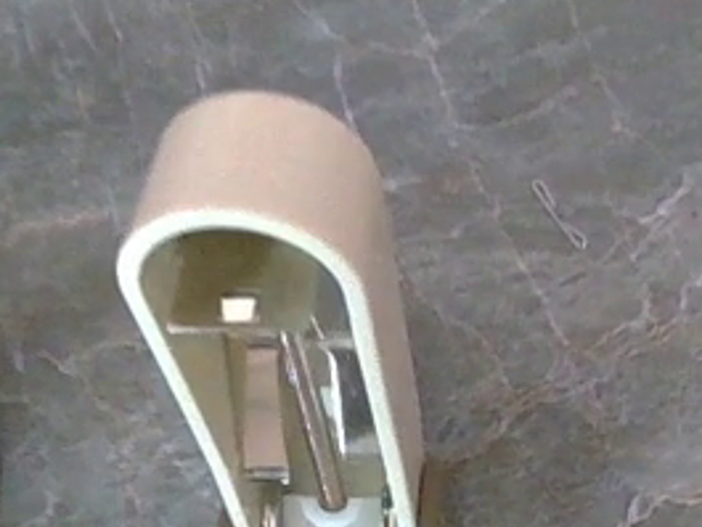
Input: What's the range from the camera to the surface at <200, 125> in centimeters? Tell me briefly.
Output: Close to 9.4 cm.
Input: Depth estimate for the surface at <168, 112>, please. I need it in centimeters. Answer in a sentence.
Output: That's 16.5 cm.
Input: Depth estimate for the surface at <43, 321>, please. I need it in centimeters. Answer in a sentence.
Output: It's about 16.2 cm away.
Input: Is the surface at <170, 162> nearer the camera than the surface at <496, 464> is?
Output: yes
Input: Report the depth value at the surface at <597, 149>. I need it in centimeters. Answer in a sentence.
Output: The depth is 15.2 cm.
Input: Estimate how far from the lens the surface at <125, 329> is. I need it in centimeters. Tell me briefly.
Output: About 16.0 cm.
